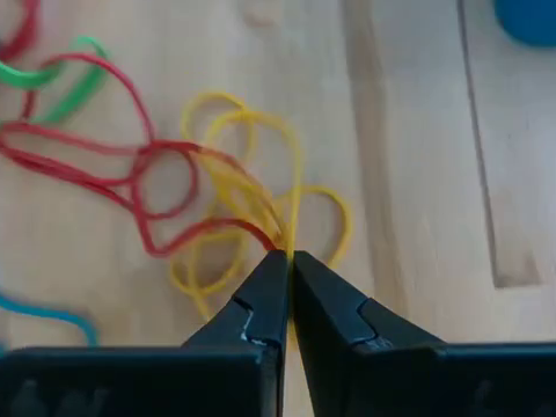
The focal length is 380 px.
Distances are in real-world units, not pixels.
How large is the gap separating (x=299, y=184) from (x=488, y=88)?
0.079 metres

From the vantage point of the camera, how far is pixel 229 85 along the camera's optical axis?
0.137 m

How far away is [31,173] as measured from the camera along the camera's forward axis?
0.130 meters

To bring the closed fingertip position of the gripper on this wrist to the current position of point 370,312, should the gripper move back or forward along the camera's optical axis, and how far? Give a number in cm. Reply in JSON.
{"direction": "back", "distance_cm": 3.9}

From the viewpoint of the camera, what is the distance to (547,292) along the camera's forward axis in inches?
5.48

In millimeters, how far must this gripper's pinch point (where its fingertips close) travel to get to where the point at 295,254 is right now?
8

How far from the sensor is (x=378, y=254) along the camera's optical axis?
0.447ft

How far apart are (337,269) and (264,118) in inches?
2.36

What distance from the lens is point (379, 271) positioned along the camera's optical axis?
5.35 inches

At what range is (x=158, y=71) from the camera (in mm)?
135

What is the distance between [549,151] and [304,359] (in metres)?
0.121

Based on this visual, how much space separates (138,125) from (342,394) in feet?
0.363

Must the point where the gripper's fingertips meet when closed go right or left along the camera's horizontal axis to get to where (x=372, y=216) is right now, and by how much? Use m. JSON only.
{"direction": "right", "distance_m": 0.028}

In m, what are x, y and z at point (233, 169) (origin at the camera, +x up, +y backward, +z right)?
(0.014, -0.135, -0.016)

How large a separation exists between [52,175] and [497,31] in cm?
17.2

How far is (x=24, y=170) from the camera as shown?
130 millimetres

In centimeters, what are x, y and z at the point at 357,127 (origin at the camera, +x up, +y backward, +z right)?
(2.9, -13.8, 2.9)

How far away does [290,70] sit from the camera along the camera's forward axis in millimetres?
138

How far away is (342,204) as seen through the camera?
0.448ft

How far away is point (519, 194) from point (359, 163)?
60mm

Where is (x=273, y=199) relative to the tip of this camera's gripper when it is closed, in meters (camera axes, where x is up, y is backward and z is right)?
(0.021, -0.025, -0.007)

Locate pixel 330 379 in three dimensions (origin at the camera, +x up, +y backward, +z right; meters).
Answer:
(-0.032, -0.072, 0.010)
